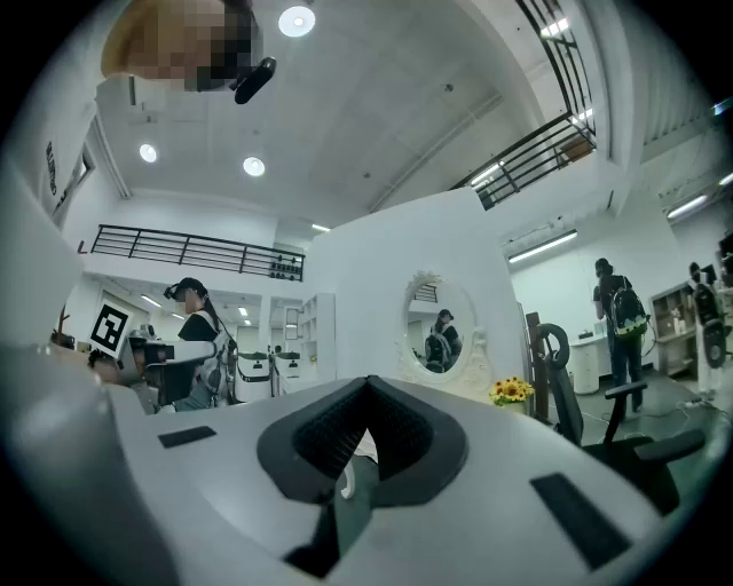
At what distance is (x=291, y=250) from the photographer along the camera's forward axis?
5.019 meters

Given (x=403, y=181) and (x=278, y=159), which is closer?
(x=278, y=159)

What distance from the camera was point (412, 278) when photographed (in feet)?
3.804

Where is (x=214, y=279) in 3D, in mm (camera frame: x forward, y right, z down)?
(3241, -3517, -298)

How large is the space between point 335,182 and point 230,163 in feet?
9.580

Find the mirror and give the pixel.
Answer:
(438, 331)

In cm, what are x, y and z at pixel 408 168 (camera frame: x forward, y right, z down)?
(438.0, 120.3, -363.6)

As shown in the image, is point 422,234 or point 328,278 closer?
point 422,234

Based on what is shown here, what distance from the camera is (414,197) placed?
201.65 inches

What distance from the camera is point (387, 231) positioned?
5.176 feet

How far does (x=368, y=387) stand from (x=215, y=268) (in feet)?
15.938

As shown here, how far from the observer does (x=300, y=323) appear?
292.4 cm

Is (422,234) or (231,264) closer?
(422,234)

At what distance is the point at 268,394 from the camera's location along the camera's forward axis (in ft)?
8.495

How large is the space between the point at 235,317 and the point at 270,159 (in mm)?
4613

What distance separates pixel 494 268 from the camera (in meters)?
0.777

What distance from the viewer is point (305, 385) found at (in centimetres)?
188.5

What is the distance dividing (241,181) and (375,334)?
5339 mm
